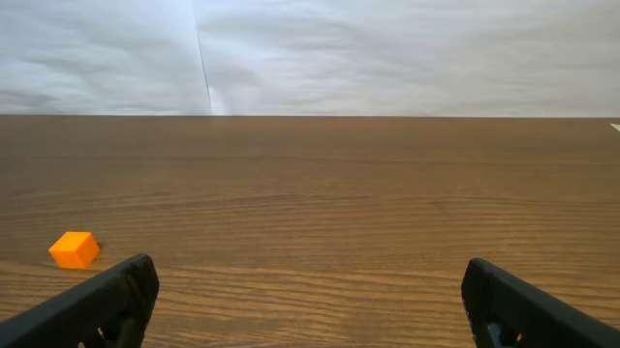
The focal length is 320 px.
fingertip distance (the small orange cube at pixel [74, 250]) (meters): 0.310
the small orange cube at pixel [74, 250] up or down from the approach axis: down
